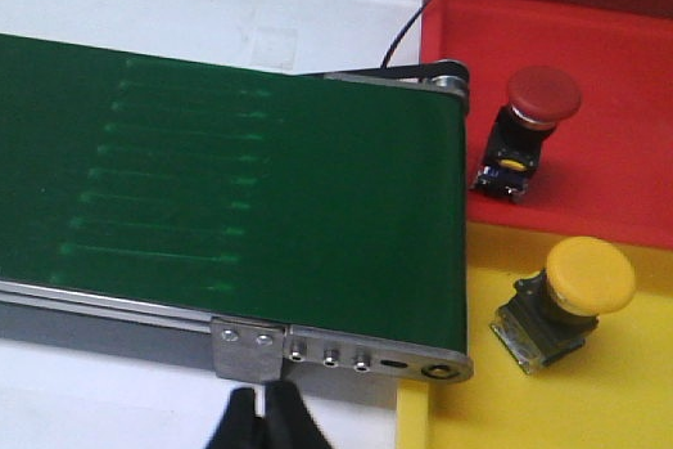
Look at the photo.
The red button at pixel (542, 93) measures 1.4 inches across.
